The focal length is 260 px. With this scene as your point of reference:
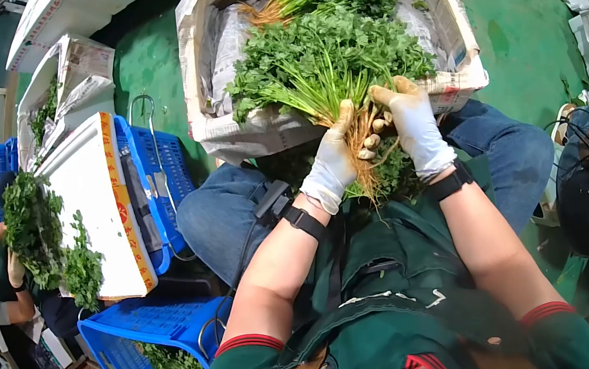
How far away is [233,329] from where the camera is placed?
247mm

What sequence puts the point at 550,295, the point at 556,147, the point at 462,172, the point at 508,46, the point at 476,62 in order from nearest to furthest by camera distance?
the point at 550,295 → the point at 462,172 → the point at 476,62 → the point at 556,147 → the point at 508,46

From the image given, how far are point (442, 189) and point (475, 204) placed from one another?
0.048m

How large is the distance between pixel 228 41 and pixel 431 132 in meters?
0.494

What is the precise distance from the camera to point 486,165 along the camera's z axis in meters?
0.349

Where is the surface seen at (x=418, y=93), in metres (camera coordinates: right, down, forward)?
(0.155, -0.120, 0.289)

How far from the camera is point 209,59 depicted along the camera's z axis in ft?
1.783

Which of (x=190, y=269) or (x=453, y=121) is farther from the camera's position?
(x=190, y=269)

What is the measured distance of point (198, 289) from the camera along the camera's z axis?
1.217 m

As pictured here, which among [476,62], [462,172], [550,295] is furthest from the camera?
[476,62]

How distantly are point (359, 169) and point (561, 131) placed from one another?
86.7 centimetres

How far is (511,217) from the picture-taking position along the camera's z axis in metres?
0.298

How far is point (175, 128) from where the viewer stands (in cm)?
84.8

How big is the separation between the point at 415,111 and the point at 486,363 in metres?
0.276

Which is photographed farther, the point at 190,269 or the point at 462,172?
the point at 190,269

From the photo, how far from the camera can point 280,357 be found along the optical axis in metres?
0.191

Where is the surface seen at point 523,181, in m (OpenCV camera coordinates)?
(0.348, -0.011, 0.279)

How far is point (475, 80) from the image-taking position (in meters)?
0.373

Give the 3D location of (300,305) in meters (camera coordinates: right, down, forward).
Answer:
(0.006, 0.189, 0.372)

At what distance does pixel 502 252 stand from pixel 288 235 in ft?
0.919

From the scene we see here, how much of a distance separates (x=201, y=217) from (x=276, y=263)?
127mm

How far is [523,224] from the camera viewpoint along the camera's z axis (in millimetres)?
294

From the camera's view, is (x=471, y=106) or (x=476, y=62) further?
(x=471, y=106)
